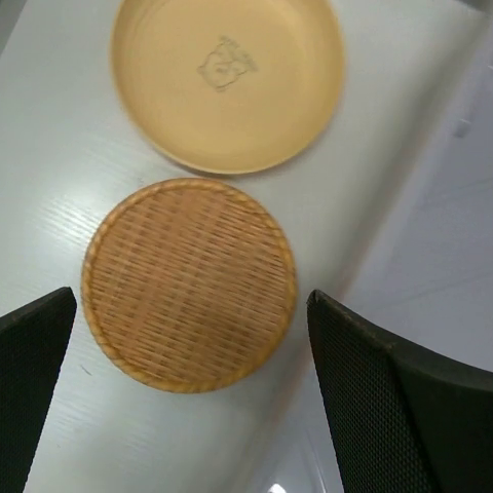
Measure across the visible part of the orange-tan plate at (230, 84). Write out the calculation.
Physical span ≈ 19.3 cm
Opposite edges: (116, 86), (341, 86)
Span in pixels = 341 − 116 = 225 px
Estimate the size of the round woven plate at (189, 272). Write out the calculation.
Physical span ≈ 17.8 cm
Opposite edges: (81, 286), (295, 286)
Span in pixels = 295 − 81 = 214 px
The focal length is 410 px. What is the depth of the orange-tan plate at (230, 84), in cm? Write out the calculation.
Distance from the camera = focal length × physical span / span in pixels = 410 × 19.3 / 225 = 35.2 cm
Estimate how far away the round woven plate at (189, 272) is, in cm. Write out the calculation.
Distance from the camera = focal length × physical span / span in pixels = 410 × 17.8 / 214 = 34.1 cm
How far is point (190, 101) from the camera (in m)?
0.357
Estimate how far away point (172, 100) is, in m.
0.356
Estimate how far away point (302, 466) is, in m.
0.357
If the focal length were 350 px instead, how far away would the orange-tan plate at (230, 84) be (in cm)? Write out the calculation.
Distance from the camera = focal length × physical span / span in pixels = 350 × 19.3 / 225 = 30.0 cm
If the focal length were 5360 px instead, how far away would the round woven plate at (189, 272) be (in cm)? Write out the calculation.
Distance from the camera = focal length × physical span / span in pixels = 5360 × 17.8 / 214 = 445.8 cm
